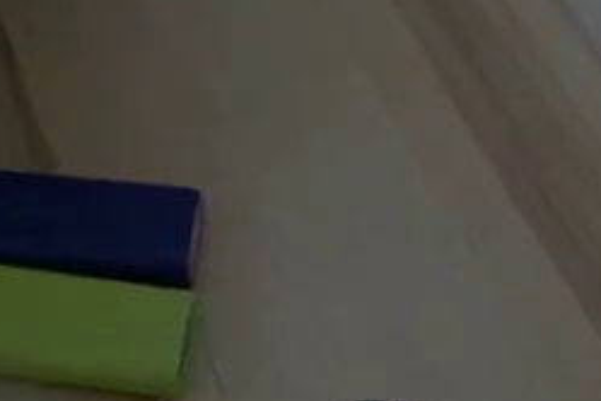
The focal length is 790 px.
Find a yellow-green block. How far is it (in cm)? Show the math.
Position in the image: (22, 329)
Edge pixels: (17, 376), (32, 268)
Span in the image = √((32 − 17)² + (376 − 268)²) = 109 px
Real span ≈ 2.5 cm
Depth = focal length × real span / span in the image = 790 × 2.5 / 109 = 18.1 cm
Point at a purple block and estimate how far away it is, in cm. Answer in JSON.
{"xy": [39, 218], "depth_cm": 19.1}
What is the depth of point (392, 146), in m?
0.221
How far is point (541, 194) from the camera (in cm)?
21.7
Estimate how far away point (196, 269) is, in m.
0.200
